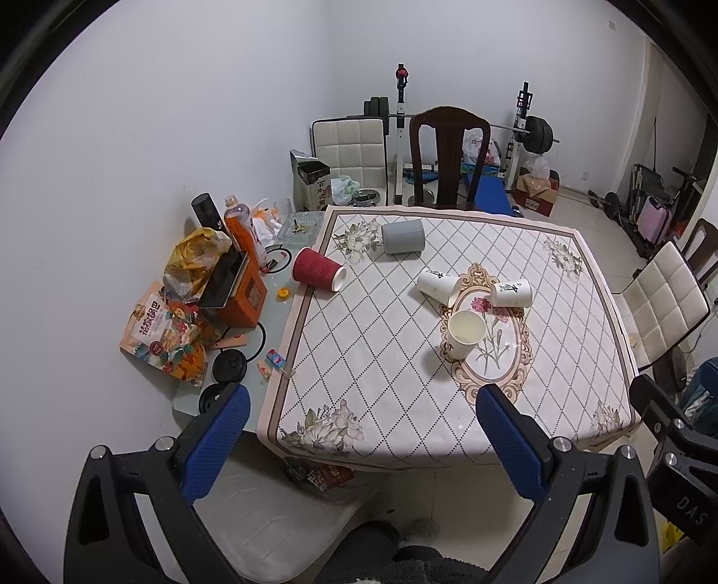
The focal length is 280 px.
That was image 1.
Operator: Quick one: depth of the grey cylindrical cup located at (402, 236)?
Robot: ~673 mm
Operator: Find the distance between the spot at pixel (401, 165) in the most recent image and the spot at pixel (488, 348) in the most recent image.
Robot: ~2259 mm
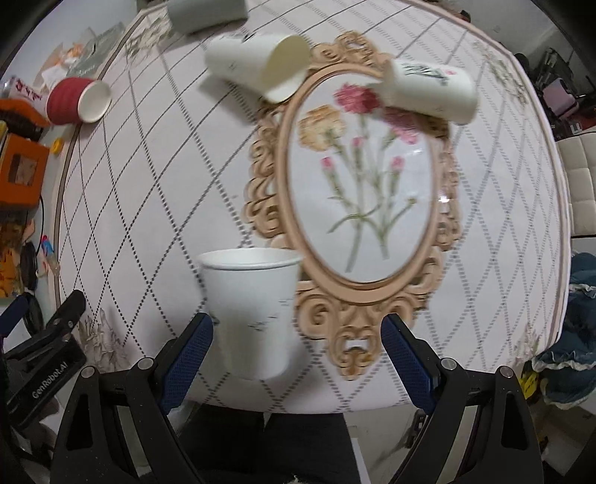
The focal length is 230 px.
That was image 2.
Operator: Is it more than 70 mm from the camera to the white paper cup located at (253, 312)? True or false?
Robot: True
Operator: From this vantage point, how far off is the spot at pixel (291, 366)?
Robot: ~196 mm
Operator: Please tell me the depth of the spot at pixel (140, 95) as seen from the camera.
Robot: ~191 mm
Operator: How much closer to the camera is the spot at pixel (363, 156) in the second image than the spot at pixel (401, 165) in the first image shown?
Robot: 2129 mm
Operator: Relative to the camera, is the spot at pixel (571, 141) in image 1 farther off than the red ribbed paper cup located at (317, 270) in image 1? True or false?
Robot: True
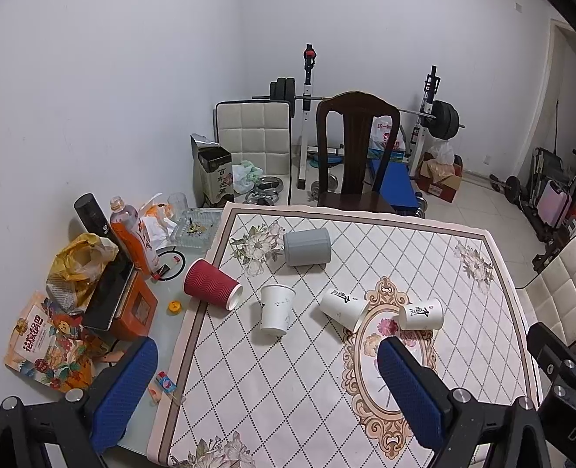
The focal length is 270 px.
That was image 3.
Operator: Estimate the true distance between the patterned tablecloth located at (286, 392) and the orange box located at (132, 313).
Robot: ~344 mm
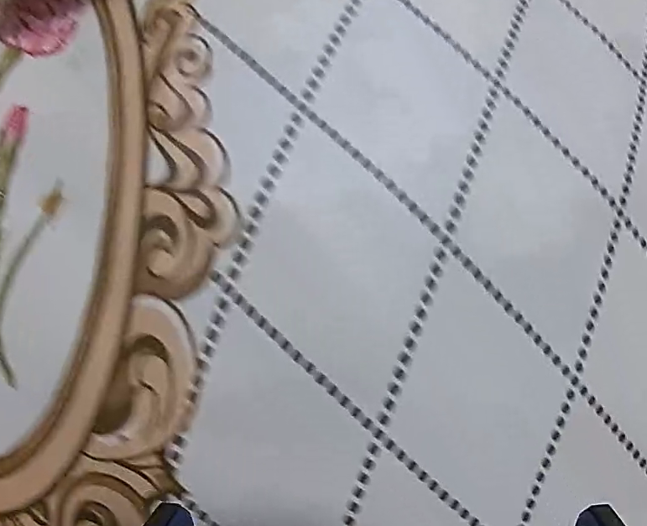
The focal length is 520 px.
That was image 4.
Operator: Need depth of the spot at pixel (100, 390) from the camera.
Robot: ~151 mm
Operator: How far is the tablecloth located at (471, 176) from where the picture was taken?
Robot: ~165 mm
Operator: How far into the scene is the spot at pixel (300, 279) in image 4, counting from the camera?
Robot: ~158 mm
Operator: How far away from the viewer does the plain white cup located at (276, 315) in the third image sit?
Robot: ~501 mm
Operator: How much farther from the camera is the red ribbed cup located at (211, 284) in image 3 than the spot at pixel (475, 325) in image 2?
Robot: 334 mm
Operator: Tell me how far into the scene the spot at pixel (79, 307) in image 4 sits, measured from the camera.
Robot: ~155 mm
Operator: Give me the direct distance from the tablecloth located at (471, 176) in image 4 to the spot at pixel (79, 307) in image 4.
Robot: ~134 mm
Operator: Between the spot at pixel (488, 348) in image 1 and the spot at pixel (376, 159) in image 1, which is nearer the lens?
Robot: The spot at pixel (488, 348) in image 1
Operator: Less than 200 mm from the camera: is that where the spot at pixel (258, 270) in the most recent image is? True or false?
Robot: True
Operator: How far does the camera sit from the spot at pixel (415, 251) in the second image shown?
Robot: ~197 mm
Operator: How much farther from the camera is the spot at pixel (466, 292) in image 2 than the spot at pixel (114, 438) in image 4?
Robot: 50 mm
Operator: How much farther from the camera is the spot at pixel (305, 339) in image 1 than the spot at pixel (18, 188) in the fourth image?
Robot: 438 mm
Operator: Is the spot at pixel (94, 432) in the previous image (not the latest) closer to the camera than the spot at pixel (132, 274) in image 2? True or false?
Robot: True
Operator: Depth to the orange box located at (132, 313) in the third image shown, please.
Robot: ~458 mm
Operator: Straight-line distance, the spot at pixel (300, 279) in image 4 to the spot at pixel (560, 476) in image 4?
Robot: ~108 mm
